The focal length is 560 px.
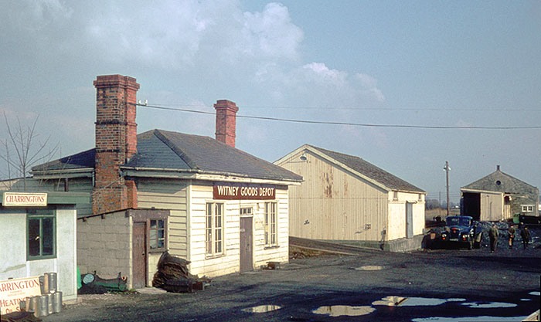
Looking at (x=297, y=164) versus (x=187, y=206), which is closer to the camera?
(x=187, y=206)

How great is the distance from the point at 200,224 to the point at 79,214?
4.40 meters

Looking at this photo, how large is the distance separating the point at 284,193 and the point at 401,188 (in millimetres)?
12542

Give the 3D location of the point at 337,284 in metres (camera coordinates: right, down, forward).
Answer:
(2.18, 4.04, 18.44)

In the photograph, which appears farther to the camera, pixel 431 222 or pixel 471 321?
pixel 431 222

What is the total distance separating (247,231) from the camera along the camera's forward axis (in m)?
22.8

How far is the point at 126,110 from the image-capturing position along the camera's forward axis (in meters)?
19.7

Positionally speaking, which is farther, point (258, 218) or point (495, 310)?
point (258, 218)

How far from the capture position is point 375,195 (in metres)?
32.9

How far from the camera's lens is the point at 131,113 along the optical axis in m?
19.9

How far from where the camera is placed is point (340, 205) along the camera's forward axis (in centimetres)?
3372

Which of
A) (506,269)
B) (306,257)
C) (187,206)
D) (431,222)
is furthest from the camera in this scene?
(431,222)

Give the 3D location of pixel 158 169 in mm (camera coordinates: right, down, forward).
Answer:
(-3780, 286, 18969)

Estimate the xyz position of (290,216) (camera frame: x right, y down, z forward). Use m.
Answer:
(1.24, 3.50, 35.53)

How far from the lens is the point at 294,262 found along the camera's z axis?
26375 mm

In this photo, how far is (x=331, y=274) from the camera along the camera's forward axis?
21.3m

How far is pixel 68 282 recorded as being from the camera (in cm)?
1501

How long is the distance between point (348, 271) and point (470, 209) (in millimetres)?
39777

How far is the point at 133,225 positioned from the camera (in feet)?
56.0

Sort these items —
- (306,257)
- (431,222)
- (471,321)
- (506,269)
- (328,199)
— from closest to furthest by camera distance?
(471,321), (506,269), (306,257), (328,199), (431,222)

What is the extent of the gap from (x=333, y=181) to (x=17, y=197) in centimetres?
2286

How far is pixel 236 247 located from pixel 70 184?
662 centimetres

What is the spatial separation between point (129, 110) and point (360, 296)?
33.2ft
